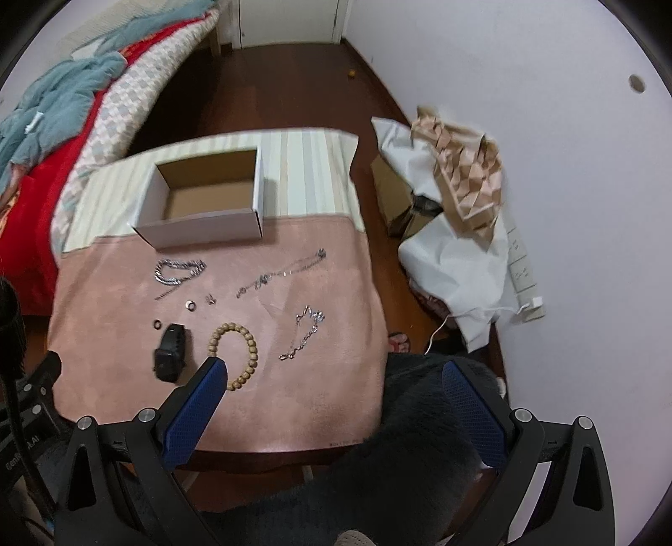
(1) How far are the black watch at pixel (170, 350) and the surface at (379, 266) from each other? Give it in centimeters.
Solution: 71.7 cm.
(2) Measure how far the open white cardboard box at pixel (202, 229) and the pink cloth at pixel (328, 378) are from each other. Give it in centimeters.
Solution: 25.8 cm.
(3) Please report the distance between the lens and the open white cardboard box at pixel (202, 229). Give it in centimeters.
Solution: 31.2 cm.
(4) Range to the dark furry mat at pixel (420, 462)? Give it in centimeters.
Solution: 21.5 cm.
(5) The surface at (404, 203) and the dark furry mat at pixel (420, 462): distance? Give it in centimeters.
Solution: 70.1 cm.
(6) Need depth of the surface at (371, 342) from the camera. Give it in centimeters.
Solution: 34.3 cm.
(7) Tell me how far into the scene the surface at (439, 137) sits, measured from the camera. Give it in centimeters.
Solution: 75.0 cm.
